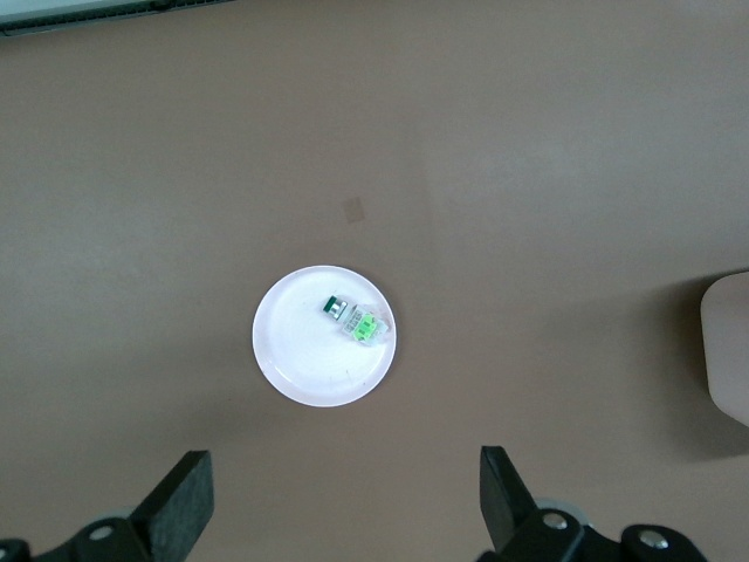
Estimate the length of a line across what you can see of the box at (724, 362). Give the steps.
Physical size ≈ 17.2 cm
Edges: (724, 278), (724, 412)
Size in the image = 412 − 278 = 134 px
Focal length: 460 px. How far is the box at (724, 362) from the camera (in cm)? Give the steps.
Depth = focal length × physical size / size in the image = 460 × 17.2 / 134 = 59.0 cm
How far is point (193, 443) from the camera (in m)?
0.61
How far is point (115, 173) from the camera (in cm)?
58.2
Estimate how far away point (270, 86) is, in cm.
57.8
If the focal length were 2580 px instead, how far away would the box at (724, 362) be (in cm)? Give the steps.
Depth = focal length × physical size / size in the image = 2580 × 17.2 / 134 = 331.2 cm
